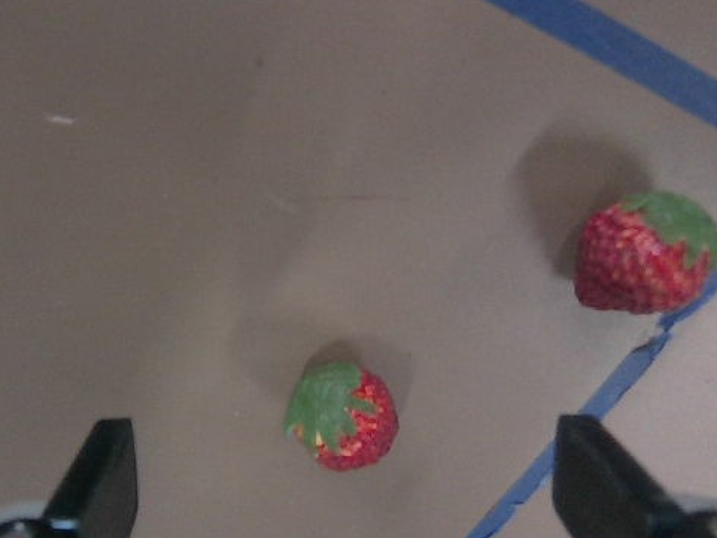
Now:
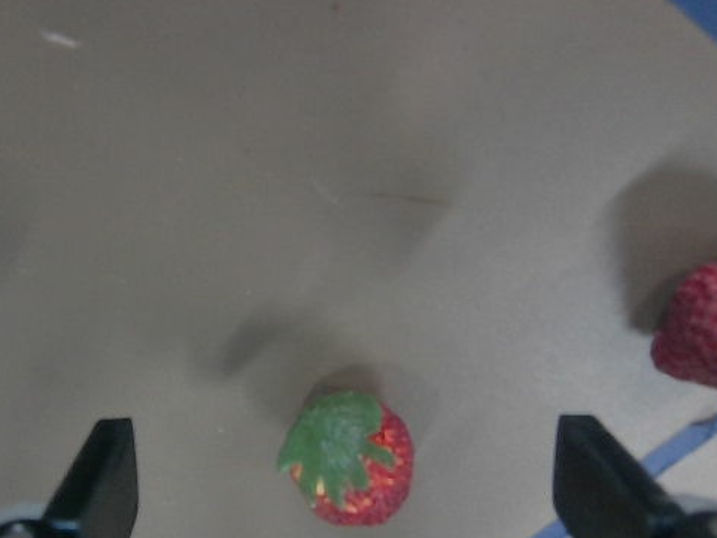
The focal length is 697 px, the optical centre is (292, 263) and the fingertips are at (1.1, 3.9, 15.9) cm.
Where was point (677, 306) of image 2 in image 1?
[581, 248]
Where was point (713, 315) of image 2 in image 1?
[604, 249]
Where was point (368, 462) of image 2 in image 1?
[353, 412]
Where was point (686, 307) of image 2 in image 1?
[586, 248]
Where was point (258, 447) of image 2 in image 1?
[264, 418]
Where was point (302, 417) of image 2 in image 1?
[298, 387]
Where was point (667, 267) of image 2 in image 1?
[569, 218]
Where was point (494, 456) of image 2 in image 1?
[471, 404]
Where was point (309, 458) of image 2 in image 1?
[306, 417]
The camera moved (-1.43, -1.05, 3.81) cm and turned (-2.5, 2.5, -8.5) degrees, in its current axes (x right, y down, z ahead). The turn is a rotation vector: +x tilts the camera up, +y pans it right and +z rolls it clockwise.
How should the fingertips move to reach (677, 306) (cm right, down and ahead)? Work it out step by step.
Same point in image 1: (581, 248)
Lens distortion: small
Corrected for the turn = (581, 248) rotated by (2.5, -2.5, 8.5) degrees = (548, 258)
Shift in x = 548 - 677 = -129 px
Pixels from centre = 548 - 292 = 256 px
Depth = (focal length * move right - pixels from centre * move ahead) / shift = (697 * (-1.43) - 256 * 3.81) / (-129) = (-996.71 - 975.36) / (-129) = -1972.07 / (-129) = 15.3 cm
Right of the camera = (x - centre x) * depth / focal length = (677 - 292) * 15.3 / 697 = 8.5 cm
Down from the camera = (y - centre y) * depth / focal length = (306 - 263) * 15.3 / 697 = 0.9 cm
From the fingertips = (right, down, depth) - fingertips = (8.5, 0.9, 15.3) - (1.1, 3.9, 15.9) = (7.4, -3.0, -0.6) cm
Is that point where the fingertips would close? no
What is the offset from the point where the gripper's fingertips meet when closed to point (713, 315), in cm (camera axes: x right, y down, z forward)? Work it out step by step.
Same point in image 1: (604, 249)
Lens distortion: small
Corrected for the turn = (604, 249) rotated by (2.5, -2.5, 8.5) degrees = (569, 262)
Shift in x = 569 - 713 = -144 px
Pixels from centre = 569 - 292 = 277 px
Depth = (focal length * move right - pixels from centre * move ahead) / shift = (697 * (-1.43) - 277 * 3.81) / (-144) = (-996.71 - 1055.37) / (-144) = -2052.08 / (-144) = 14.3 cm
Right of the camera = (x - centre x) * depth / focal length = (713 - 292) * 14.3 / 697 = 8.6 cm
Down from the camera = (y - centre y) * depth / focal length = (315 - 263) * 14.3 / 697 = 1.1 cm
From the fingertips = (right, down, depth) - fingertips = (8.6, 1.1, 14.3) - (1.1, 3.9, 15.9) = (7.5, -2.8, -1.6) cm
Is that point where the fingertips would close? no
